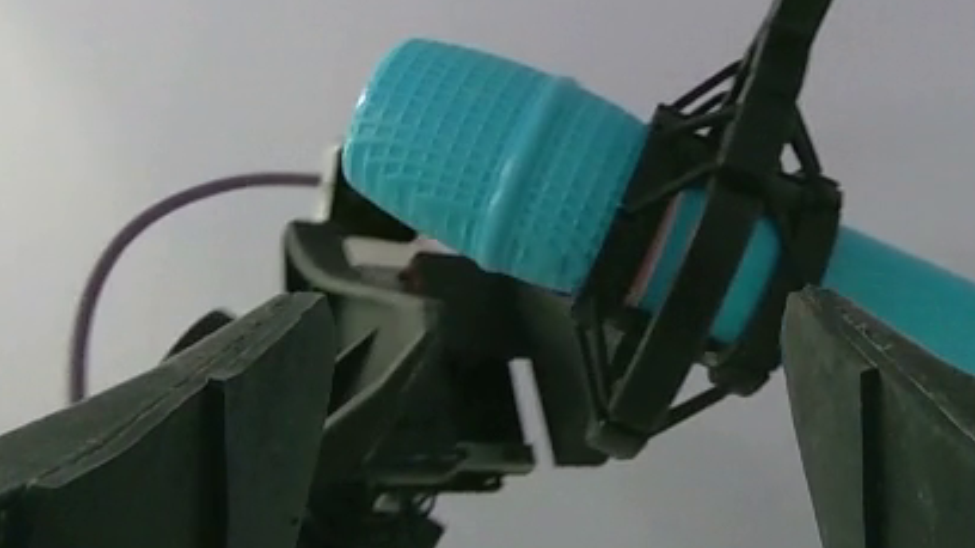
[request] Looking at the image, is the blue microphone situated on the gripper's left or right? Tell me briefly.
[reply] Going by the photo, left.
[request] Find the depth of the blue microphone. Answer in millimetres. Tell me briefly.
[reply] 186 mm or so.
